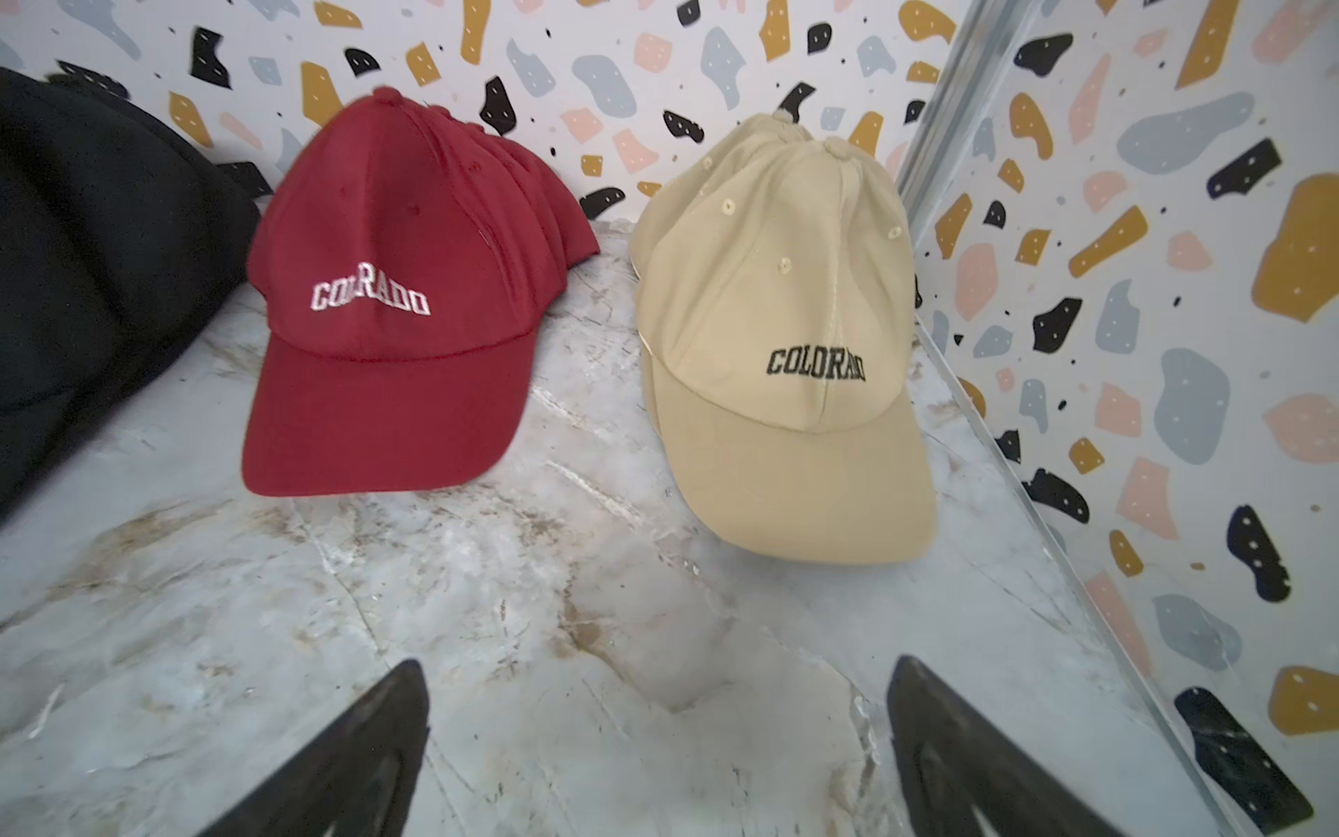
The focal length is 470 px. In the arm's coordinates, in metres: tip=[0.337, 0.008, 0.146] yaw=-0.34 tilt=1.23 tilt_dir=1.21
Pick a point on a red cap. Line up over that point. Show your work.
Red cap: pixel (425, 234)
Where the gripper would land: (637, 790)
Gap right in the image ≈ -0.142 m
Gap up in the image ≈ 0.240 m
Image right, in the arm's axes = (cos(yaw), sin(yaw)) = (cos(-0.34), sin(-0.34)) = (0.943, -0.333)
Image up, in the arm's axes = (-sin(yaw), cos(yaw)) = (0.333, 0.943)
Move = gap right × image right + gap up × image up = -0.142 × (0.943, -0.333) + 0.240 × (0.333, 0.943) = (-0.054, 0.274) m
Target = tip + move = (0.337, 0.008) + (-0.054, 0.274) = (0.283, 0.282) m
Distance to move = √((-0.054)² + 0.274²) = 0.279 m
Lined up before the move (within 0.02 m)? 0.279 ≥ 0.02, so no
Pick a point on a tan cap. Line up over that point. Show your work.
Tan cap: pixel (774, 266)
Where the gripper would land: (637, 790)
Gap right in the image ≈ 0.070 m
Gap up in the image ≈ 0.229 m
Image right, in the arm's axes = (cos(yaw), sin(yaw)) = (cos(-0.34), sin(-0.34)) = (0.943, -0.333)
Image up, in the arm's axes = (-sin(yaw), cos(yaw)) = (0.333, 0.943)
Move = gap right × image right + gap up × image up = 0.070 × (0.943, -0.333) + 0.229 × (0.333, 0.943) = (0.142, 0.193) m
Target = tip + move = (0.337, 0.008) + (0.142, 0.193) = (0.479, 0.201) m
Distance to move = √(0.142² + 0.193²) = 0.240 m
Lined up before the move (within 0.02 m)? 0.240 ≥ 0.02, so no
